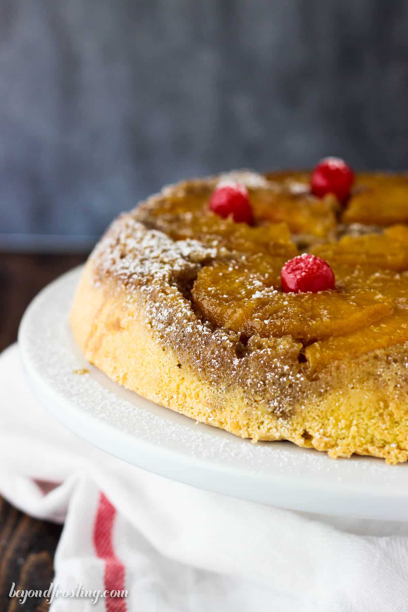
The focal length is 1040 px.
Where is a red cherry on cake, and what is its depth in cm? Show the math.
Location: (306, 275)
Edges: (281, 275), (334, 275)
Apparent size = 334 - 281 = 53 px
Real size ≈ 2.0 cm
Distance from the camera = focal length × real size / apparent size = 1040 × 2.0 / 53 = 39.2 cm
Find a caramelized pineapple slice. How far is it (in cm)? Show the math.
Location: (279, 309)
Edges: (192, 290), (389, 312)
Apparent size = √((389 - 192)² + (312 - 290)²) = 198 px
Real size ≈ 7.3 cm
Distance from the camera = focal length × real size / apparent size = 1040 × 7.3 / 198 = 38.3 cm
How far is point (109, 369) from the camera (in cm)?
42.0
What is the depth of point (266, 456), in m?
0.355
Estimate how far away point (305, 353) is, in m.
0.369
